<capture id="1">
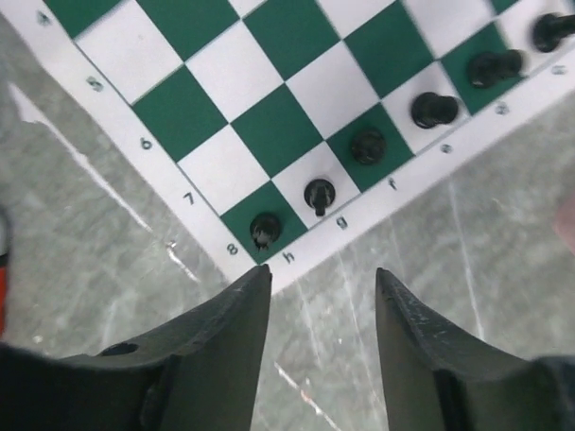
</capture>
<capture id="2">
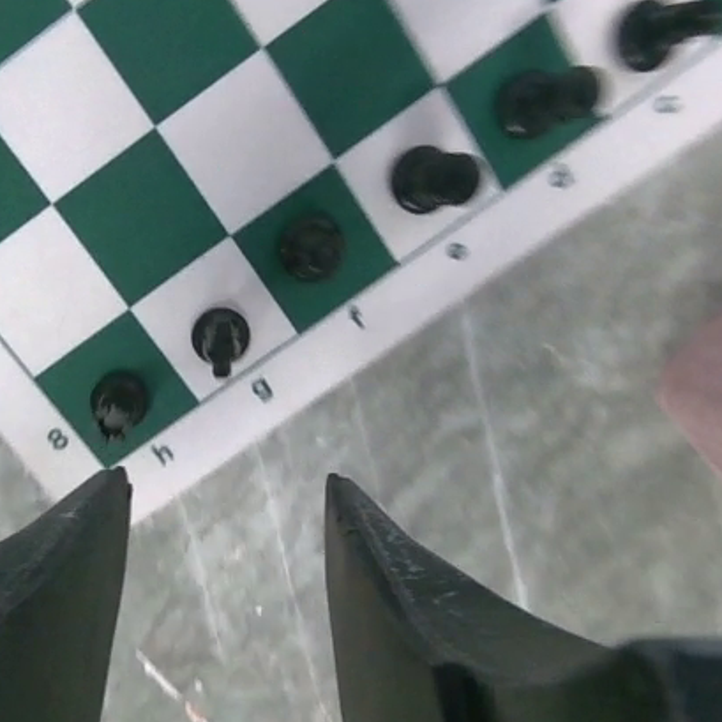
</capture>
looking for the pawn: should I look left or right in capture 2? right
